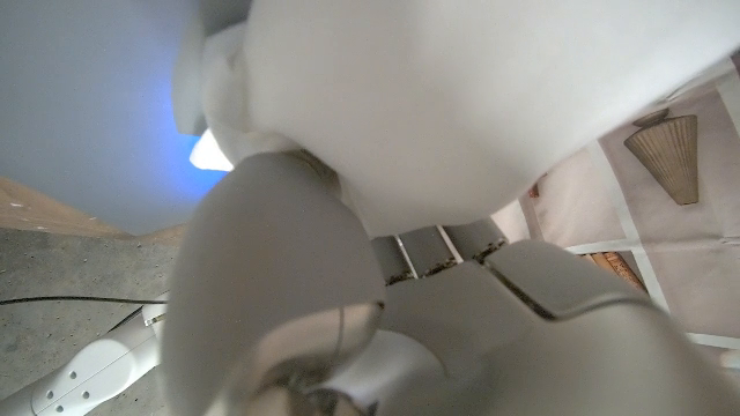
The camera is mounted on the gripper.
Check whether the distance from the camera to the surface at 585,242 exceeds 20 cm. Yep.
